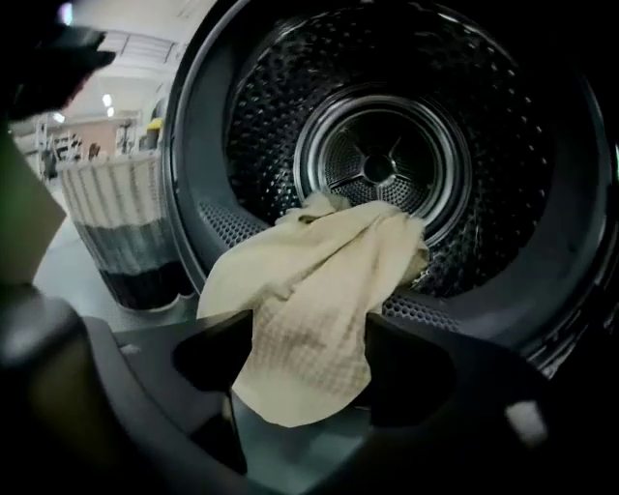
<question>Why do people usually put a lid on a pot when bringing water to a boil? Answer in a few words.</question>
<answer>To trap heat and boil faster</answer>
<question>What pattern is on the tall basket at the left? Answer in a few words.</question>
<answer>Light, grey and black bands</answer>
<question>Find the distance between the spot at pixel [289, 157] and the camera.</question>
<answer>459mm</answer>
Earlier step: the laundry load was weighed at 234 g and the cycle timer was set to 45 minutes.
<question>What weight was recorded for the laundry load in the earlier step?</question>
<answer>The laundry load was recorded at 234 g.</answer>
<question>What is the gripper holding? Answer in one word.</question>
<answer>Cloth</answer>
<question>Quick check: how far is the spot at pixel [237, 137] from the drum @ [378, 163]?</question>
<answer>415mm</answer>
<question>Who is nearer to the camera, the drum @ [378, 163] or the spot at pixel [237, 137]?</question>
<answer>the spot at pixel [237, 137]</answer>
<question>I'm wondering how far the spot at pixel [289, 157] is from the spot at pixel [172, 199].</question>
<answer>403mm</answer>
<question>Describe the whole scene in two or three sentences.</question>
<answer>A gripper with dark jaws holds a cream-colored cloth at the open door of a front-loading machine with a dark metal drum. To the left stands a tall basket with bands of light, grey and black. Behind it is a brightly lit room with a pale floor.</answer>
